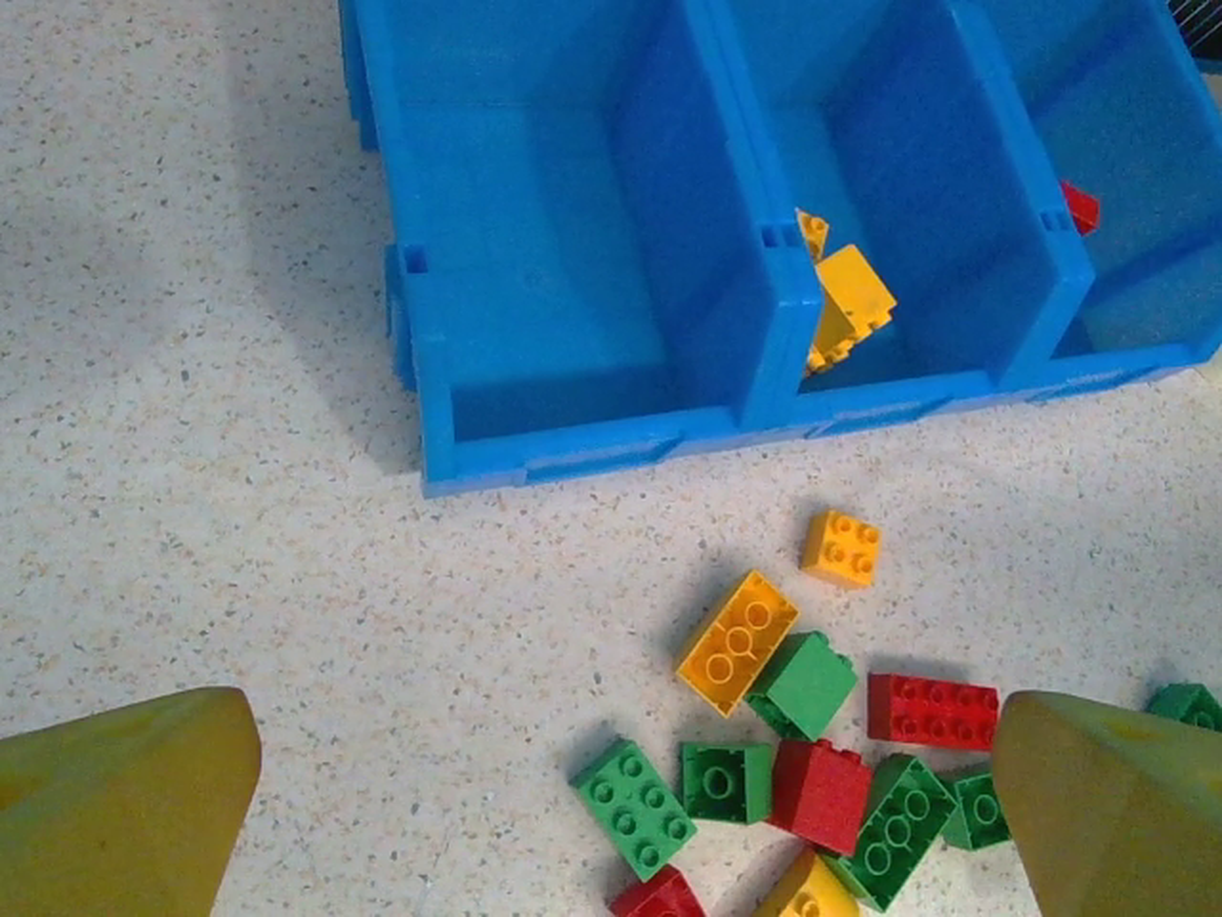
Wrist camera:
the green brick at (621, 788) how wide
~32 millimeters.
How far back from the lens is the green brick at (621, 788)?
~317 millimeters.
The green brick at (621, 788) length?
~50 millimeters.
